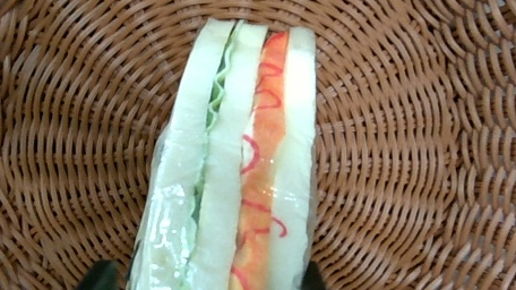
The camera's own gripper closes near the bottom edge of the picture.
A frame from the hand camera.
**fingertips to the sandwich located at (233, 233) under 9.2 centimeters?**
Yes.

